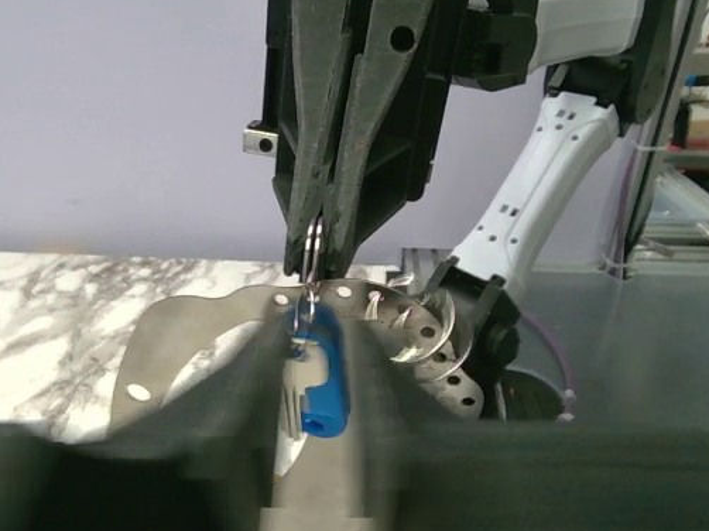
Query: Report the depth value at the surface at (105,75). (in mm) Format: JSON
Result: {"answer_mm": 708}
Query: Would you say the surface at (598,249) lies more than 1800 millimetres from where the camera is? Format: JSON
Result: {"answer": false}
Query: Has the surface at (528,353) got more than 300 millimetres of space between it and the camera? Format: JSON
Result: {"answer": true}
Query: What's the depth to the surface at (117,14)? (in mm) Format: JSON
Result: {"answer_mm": 670}
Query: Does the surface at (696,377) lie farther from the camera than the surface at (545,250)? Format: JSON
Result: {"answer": false}
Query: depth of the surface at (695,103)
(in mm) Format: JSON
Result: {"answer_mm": 1259}
